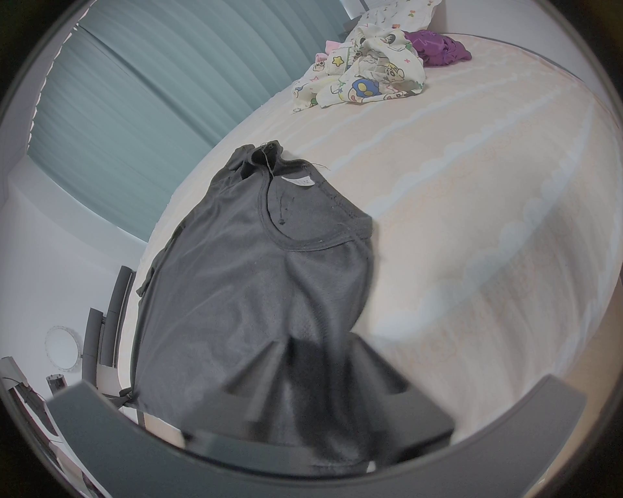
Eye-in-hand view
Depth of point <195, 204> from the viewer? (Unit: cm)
~40.0 centimetres
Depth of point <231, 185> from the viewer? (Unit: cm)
~28.8 centimetres
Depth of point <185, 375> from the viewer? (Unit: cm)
~13.0 centimetres
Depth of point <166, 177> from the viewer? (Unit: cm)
~132.5 centimetres
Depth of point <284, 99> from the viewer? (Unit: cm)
~53.8 centimetres
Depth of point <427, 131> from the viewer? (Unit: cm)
~12.1 centimetres
